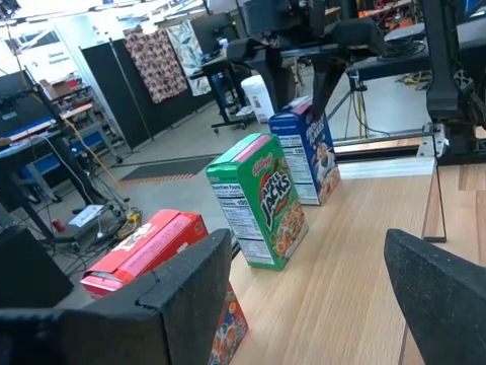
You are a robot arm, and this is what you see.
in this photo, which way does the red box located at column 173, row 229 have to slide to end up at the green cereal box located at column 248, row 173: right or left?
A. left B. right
B
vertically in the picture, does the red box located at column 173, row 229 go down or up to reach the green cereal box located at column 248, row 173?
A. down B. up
B
